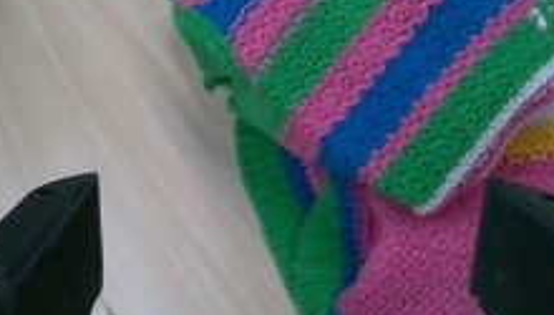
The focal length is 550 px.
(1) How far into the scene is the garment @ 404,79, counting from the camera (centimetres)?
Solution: 16.3 centimetres
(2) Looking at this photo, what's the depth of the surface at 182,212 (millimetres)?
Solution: 213 millimetres
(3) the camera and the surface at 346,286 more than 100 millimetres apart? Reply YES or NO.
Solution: YES
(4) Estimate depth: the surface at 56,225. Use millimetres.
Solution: 77 millimetres
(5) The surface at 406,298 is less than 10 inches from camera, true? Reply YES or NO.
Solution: YES
